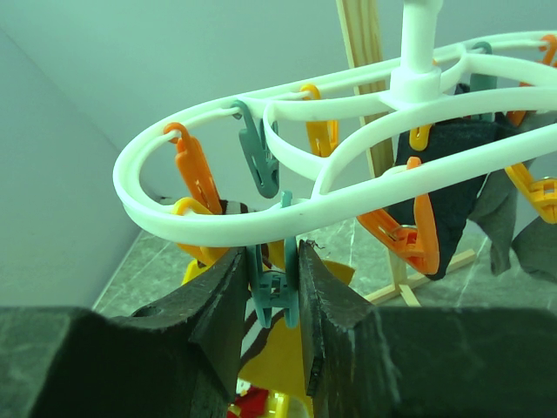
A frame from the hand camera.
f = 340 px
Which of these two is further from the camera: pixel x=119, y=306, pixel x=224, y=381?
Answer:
Pixel x=119, y=306.
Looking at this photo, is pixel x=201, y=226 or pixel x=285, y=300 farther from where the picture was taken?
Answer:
Pixel x=285, y=300.
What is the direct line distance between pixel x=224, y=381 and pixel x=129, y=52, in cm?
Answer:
62.8 centimeters.
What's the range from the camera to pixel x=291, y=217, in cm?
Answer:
12.3 centimeters.
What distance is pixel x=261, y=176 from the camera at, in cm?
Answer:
22.3 centimeters.
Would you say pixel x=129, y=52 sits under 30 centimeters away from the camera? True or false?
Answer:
False.
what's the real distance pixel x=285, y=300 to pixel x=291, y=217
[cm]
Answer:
4.3 centimeters.
